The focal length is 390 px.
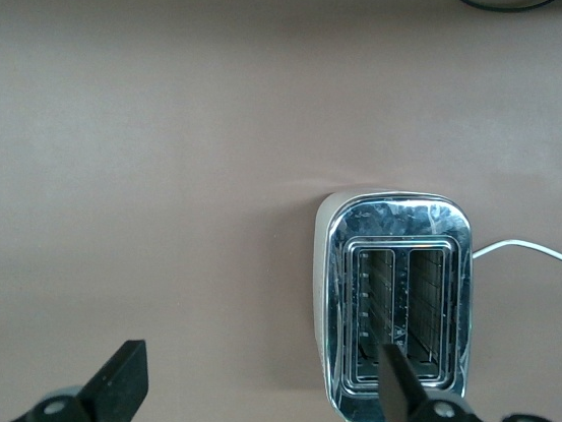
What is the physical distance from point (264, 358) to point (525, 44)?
600 mm

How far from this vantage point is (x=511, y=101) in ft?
1.830

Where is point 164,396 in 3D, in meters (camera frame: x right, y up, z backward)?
(-0.177, -0.281, -0.600)

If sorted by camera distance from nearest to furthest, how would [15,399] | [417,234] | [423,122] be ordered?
[417,234], [423,122], [15,399]

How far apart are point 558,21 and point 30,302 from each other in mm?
873

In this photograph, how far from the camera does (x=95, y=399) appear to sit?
0.374ft

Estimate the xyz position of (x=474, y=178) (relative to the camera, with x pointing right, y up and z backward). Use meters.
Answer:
(0.284, 0.048, -0.567)

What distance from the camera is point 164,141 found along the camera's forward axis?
22.40 inches

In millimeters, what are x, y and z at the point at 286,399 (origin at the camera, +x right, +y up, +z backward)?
(8, -287, -599)

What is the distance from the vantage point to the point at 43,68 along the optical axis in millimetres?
562

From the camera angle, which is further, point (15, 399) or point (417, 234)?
point (15, 399)

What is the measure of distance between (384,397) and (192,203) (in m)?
0.475

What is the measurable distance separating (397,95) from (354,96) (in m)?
0.063

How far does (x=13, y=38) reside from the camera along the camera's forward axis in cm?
55.9

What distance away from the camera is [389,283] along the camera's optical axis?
16.23 inches

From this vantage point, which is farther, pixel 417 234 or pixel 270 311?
pixel 270 311

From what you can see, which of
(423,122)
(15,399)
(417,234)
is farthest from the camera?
(15,399)

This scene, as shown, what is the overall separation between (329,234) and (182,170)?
0.891 feet

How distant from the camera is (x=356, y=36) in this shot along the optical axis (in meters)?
0.553

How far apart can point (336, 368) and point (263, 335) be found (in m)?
0.199

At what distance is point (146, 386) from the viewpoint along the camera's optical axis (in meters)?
0.152

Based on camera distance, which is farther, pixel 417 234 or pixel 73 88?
pixel 73 88

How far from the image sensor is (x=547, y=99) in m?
0.557
